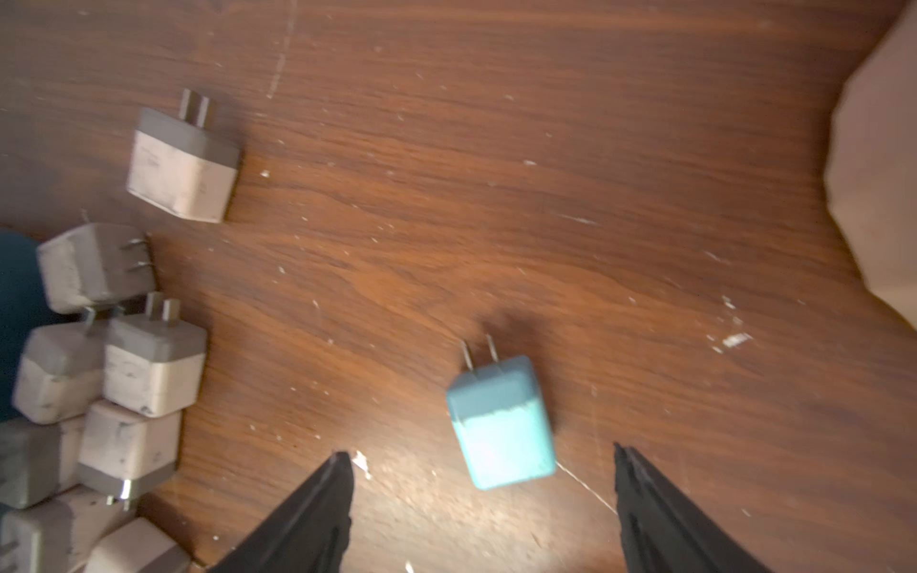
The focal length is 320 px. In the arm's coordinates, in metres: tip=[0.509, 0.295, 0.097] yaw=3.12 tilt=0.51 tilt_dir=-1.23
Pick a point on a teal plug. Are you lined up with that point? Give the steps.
Teal plug: at (495, 400)
Spot straight below the gripper: (485, 417)
Offset right in the image: about 0.004 m
Offset up in the image: about 0.006 m
Image right, in the arm's axes = (cos(yaw), sin(yaw)) = (cos(3.12), sin(3.12)) = (-1.000, 0.022)
Image up, in the arm's axes = (-sin(yaw), cos(yaw)) = (-0.022, -1.000)
Move = offset right * image right + offset up * image up = 0.004 * (-1.000, 0.022) + 0.006 * (-0.022, -1.000) = (-0.004, -0.006) m
Goal = tip + move = (0.509, 0.295) + (-0.004, -0.006) = (0.505, 0.289) m
Length of the move = sqrt((-0.004)^2 + (-0.006)^2) = 0.007 m
Lined up (within 0.02 m)? 0.007 < 0.02, so yes
